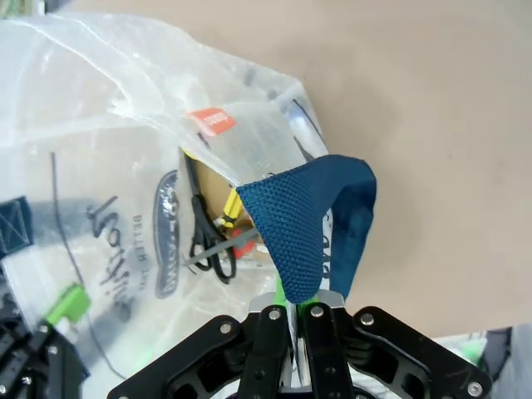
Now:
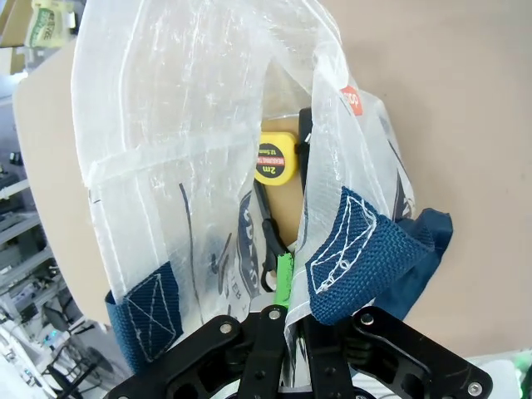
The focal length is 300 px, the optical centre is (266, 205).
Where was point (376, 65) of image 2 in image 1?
[301, 50]
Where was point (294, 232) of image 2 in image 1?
[221, 206]
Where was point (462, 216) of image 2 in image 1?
[386, 195]
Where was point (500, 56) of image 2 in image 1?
[428, 43]
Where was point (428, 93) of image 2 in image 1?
[350, 76]
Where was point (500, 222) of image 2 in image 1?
[427, 203]
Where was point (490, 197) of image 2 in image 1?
[415, 177]
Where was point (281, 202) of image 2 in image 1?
[210, 178]
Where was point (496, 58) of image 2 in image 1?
[423, 44]
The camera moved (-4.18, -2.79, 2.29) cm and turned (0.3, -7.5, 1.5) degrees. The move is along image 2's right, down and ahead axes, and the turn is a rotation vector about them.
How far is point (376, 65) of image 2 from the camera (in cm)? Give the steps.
In image 1: (301, 50)
Lens distortion: too large to triangulate
Depth ≈ 27.8 cm
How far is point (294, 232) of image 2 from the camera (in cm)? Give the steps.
In image 1: (221, 206)
Lens distortion: small
Corrected for the turn = (221, 206) rotated by (-0.3, 7.5, -1.5) degrees = (261, 208)
Shift in x = 261 - 294 = -33 px
Pixels from centre = 261 - 266 = -5 px
Depth = (focal length * move right - pixels from centre * move ahead) / shift = (300 * (-4.18) - (-5) * 2.29) / (-33) = (-1254 - (-11.45)) / (-33) = -1242.55 / (-33) = 37.7 cm
